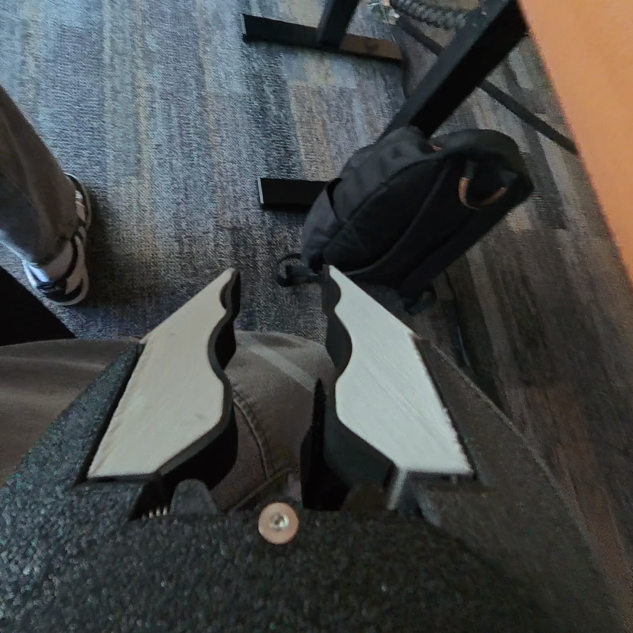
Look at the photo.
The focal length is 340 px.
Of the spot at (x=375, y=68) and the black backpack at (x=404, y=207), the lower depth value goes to the black backpack at (x=404, y=207).
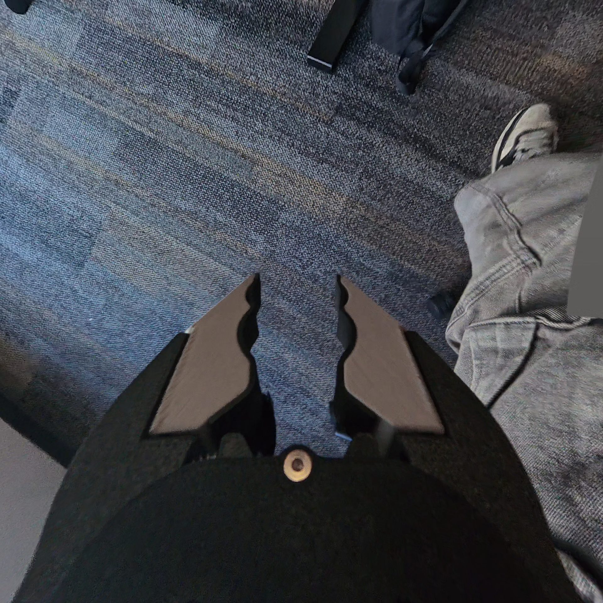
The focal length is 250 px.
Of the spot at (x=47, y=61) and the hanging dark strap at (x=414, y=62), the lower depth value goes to the hanging dark strap at (x=414, y=62).
